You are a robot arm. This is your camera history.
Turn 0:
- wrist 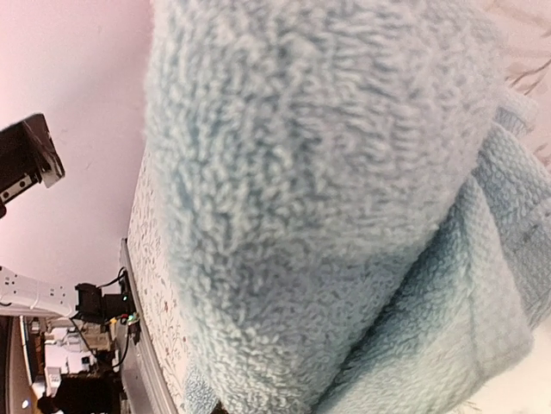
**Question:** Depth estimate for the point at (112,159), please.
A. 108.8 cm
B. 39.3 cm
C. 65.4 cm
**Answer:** C

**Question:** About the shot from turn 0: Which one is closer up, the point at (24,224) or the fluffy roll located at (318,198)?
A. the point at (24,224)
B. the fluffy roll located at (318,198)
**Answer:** B

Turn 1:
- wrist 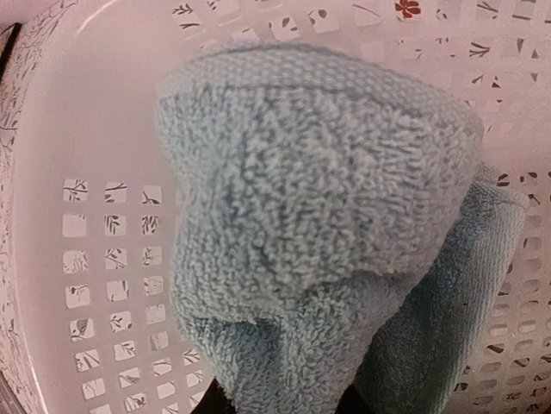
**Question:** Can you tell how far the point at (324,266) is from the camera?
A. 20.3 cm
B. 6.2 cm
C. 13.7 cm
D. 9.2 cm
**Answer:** B

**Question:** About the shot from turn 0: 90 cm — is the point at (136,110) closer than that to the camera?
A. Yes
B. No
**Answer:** A

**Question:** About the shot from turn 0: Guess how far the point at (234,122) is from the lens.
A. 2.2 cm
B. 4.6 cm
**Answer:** B

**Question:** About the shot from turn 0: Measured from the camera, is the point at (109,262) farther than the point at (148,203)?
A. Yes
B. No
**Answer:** A

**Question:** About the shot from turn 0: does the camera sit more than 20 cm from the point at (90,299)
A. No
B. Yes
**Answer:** B

